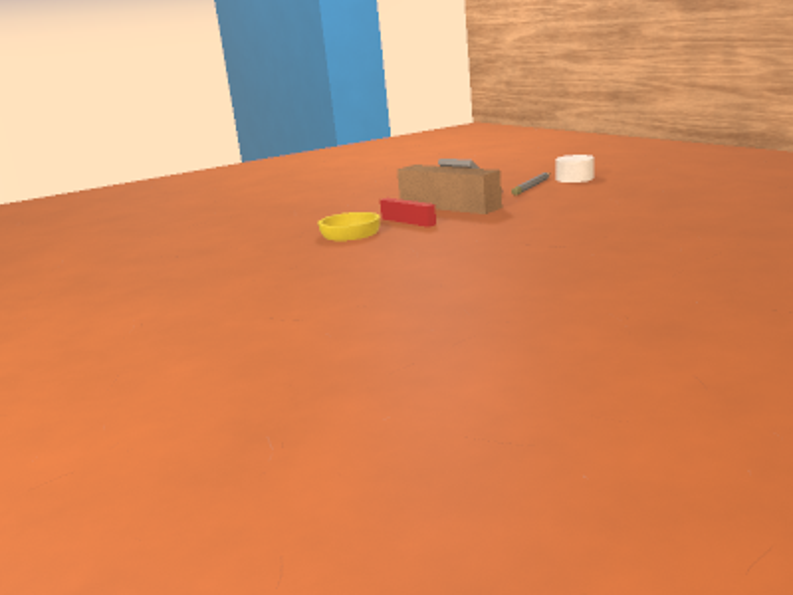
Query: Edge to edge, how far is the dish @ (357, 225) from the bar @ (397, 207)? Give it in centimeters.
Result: about 2.6cm
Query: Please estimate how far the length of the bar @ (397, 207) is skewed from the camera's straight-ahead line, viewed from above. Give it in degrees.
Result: about 40°
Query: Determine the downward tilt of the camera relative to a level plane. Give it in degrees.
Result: about 18°
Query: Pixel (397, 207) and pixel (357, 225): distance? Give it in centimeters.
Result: about 7.1cm
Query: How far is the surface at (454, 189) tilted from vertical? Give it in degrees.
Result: about 0°
